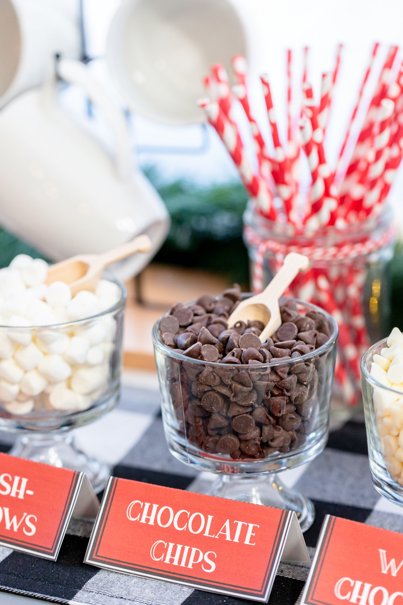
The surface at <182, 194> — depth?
Somewhere near 777 millimeters.

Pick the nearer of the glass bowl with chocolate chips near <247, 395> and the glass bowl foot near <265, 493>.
That would be the glass bowl with chocolate chips.

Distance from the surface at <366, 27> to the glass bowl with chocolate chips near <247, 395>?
I get 380 millimeters.

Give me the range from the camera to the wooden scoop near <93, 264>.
It's about 545 millimeters away.

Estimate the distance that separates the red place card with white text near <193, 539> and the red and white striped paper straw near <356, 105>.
approx 278 millimeters

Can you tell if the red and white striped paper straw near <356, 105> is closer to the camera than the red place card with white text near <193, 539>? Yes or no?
no

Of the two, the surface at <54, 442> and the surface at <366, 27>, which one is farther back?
That's the surface at <366, 27>.

